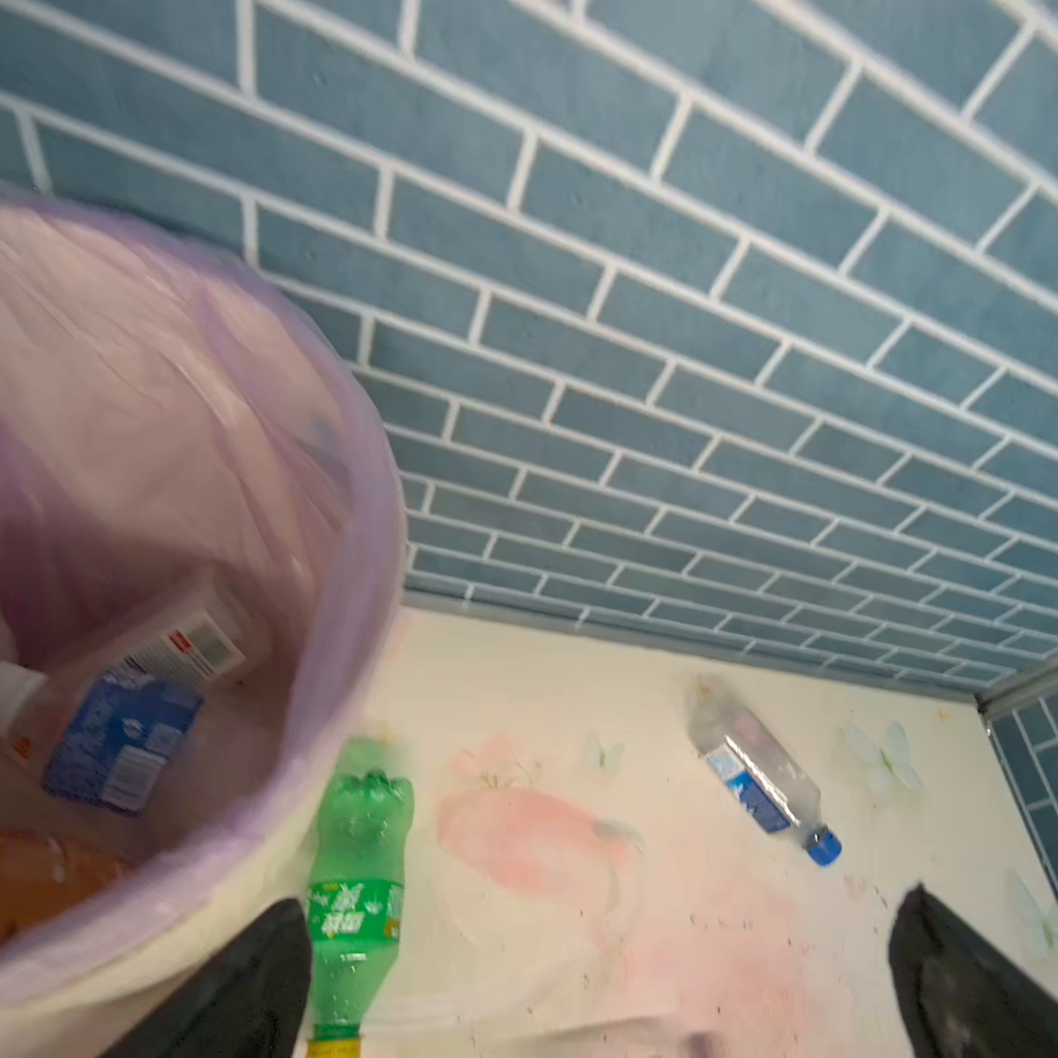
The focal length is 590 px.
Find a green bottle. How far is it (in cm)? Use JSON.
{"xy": [364, 817], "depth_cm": 40.2}
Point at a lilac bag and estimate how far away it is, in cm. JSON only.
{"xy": [64, 380], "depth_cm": 28.2}
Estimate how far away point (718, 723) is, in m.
0.629
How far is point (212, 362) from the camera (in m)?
0.274
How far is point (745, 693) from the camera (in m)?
0.668
